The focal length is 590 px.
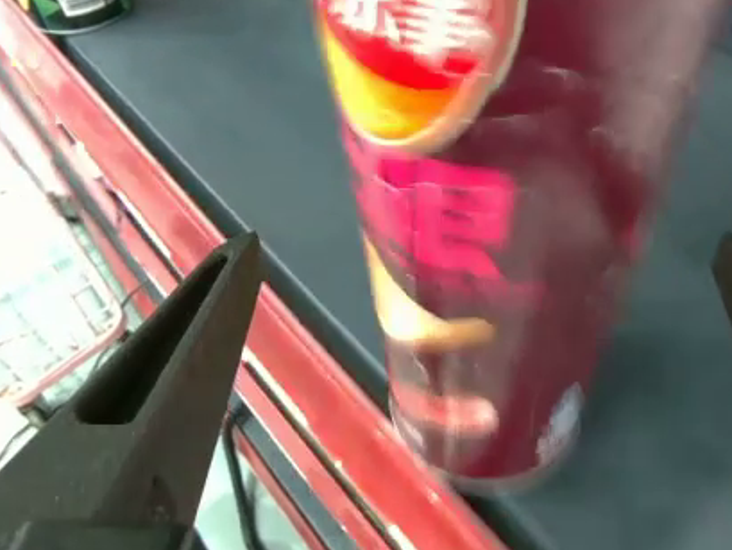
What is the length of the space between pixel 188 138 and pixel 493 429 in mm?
247

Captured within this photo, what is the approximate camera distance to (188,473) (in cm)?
9.4

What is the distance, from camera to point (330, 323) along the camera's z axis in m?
0.242

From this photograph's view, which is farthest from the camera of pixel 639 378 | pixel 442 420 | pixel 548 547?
pixel 639 378

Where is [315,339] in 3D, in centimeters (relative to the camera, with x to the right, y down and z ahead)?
(-1.9, 2.6, 23.9)

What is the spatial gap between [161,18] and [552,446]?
38.9 cm

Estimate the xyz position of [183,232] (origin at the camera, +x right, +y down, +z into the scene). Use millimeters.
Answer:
(-89, -21, 307)

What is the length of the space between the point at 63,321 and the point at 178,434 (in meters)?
1.483

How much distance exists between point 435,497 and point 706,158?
21.3 cm

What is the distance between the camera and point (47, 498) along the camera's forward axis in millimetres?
73

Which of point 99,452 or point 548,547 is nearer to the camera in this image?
point 99,452

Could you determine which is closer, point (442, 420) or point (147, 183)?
point (442, 420)

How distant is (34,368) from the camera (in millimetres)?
1359

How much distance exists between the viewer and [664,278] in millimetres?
233

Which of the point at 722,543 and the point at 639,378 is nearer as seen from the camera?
the point at 722,543

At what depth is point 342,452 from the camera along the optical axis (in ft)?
0.768

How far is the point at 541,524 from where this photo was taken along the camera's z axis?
0.594 feet

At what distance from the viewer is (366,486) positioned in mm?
225

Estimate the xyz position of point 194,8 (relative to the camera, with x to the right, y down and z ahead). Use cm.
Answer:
(-11.8, -18.6, 42.9)

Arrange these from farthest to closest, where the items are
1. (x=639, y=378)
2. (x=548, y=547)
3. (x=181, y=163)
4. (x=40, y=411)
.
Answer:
(x=40, y=411) → (x=181, y=163) → (x=639, y=378) → (x=548, y=547)

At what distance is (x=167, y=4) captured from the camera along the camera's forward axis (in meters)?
0.436

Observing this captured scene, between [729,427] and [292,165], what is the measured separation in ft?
0.745
